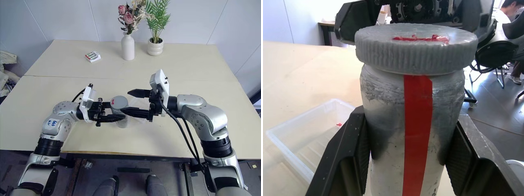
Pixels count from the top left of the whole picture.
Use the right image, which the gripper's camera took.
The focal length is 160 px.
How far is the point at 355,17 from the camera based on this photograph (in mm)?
121

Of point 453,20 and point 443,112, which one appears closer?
point 443,112

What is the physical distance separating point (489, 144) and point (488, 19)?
8.0 cm

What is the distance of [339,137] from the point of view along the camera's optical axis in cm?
6.7

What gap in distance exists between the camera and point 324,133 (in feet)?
0.76

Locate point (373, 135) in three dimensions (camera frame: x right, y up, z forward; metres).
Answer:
(-0.009, -0.017, 0.073)

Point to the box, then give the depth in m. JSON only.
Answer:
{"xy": [304, 137], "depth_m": 0.222}

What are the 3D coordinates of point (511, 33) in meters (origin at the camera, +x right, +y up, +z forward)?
(0.191, 0.105, 0.257)

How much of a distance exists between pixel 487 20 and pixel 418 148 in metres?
0.09

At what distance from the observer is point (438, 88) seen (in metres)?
0.06

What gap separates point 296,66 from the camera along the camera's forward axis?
45.0 centimetres

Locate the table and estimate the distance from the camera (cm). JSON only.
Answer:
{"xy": [300, 73], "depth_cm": 41.2}

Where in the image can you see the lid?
[416,48]

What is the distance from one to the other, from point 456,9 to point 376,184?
0.14m

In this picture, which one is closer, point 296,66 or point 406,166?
point 406,166

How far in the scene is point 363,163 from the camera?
71 millimetres

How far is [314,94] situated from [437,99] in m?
0.32

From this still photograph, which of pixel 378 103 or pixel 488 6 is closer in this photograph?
pixel 378 103

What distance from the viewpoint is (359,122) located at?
72 millimetres

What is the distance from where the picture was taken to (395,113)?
60 mm

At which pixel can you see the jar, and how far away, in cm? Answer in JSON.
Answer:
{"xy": [412, 135], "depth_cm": 6.3}
